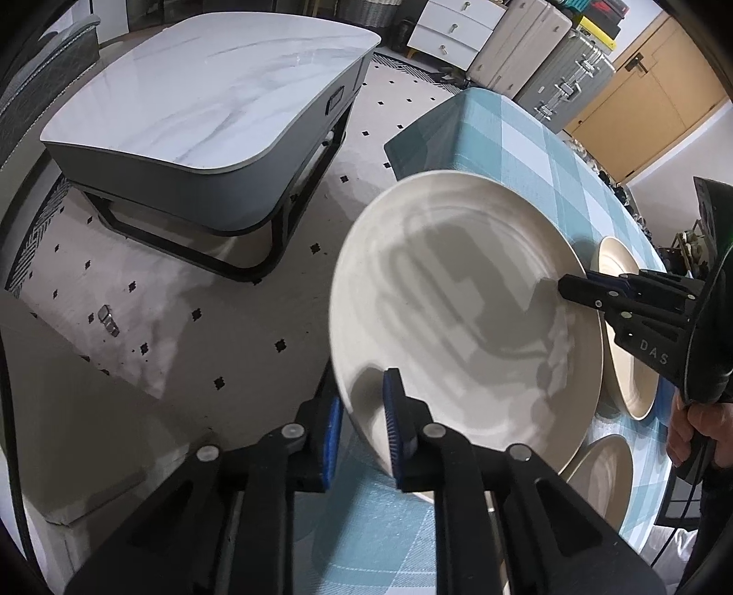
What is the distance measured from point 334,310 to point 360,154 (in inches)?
30.70

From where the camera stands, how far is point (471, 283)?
0.158m

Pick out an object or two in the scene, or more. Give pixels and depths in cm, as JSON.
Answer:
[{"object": "pale dotted rug", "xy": [257, 320], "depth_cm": 54.9}, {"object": "low marble-topped grey coffee table", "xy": [206, 100], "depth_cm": 26.0}]

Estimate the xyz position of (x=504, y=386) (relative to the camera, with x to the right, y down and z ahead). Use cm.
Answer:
(8.3, 5.0, 14.7)

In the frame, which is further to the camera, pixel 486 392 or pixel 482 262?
pixel 482 262

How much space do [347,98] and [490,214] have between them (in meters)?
0.521

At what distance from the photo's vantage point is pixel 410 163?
35.9cm

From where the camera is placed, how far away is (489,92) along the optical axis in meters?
0.279

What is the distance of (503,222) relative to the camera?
17.3cm

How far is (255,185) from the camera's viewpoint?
300 mm

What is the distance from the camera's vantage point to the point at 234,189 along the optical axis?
279 mm

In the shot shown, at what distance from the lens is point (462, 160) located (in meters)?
0.201

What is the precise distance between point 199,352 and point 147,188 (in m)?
0.338

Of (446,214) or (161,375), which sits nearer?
(446,214)

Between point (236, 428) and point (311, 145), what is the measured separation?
54.6 cm

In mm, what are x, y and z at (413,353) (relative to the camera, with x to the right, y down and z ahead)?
(25, 25, 139)

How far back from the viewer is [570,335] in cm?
16.8

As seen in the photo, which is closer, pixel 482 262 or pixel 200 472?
pixel 200 472
